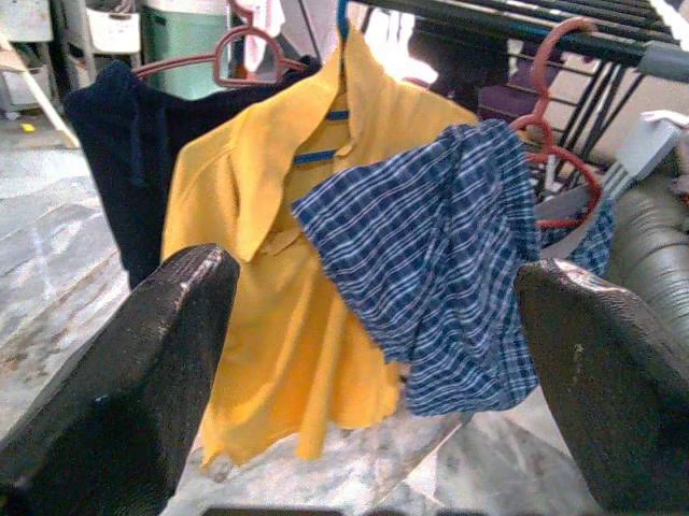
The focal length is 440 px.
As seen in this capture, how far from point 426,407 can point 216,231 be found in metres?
0.279

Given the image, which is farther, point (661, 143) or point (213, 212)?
point (661, 143)

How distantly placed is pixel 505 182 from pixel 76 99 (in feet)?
1.297

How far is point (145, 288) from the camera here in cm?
7.6

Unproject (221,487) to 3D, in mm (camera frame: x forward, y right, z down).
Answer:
(831, -230, 449)

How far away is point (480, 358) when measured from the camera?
15.65 inches

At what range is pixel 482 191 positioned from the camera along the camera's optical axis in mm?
348

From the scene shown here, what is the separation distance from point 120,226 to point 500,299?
1.321 ft

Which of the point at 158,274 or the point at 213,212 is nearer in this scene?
the point at 158,274

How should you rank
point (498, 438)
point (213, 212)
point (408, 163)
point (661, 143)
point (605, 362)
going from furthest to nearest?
point (661, 143) → point (498, 438) → point (213, 212) → point (408, 163) → point (605, 362)

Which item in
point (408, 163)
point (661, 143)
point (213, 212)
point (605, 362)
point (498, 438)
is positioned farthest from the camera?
point (661, 143)

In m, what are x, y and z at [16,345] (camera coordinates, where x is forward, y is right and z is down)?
(1.001, -0.744, 0.215)

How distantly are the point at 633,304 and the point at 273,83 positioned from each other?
48.0 centimetres

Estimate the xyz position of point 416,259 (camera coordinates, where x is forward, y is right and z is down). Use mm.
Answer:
(367, 62, 6)

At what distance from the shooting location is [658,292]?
1.021 m

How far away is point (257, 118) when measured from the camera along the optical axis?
39.8 centimetres

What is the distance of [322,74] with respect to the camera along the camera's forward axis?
39.6 cm

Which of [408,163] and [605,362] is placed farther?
[408,163]

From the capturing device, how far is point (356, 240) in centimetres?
33.8

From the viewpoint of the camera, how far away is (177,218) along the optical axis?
0.418 metres

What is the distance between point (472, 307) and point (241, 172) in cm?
23.8

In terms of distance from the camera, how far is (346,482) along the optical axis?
0.891m
